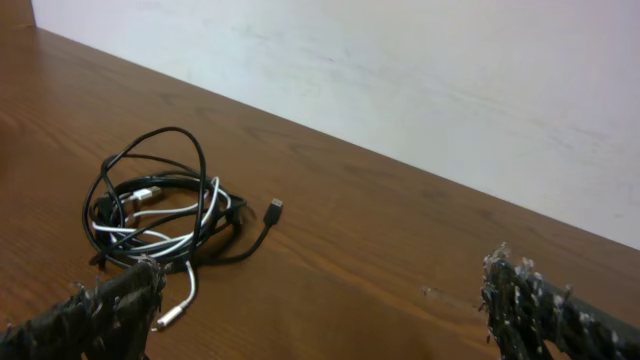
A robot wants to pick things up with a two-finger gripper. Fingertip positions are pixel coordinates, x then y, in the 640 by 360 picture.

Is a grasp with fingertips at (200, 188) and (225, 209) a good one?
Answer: No

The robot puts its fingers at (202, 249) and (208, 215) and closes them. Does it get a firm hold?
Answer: No

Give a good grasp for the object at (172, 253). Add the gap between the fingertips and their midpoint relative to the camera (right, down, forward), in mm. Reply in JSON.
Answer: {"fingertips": [[185, 211], [251, 205]], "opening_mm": 69, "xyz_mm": [-102, 31, 342]}

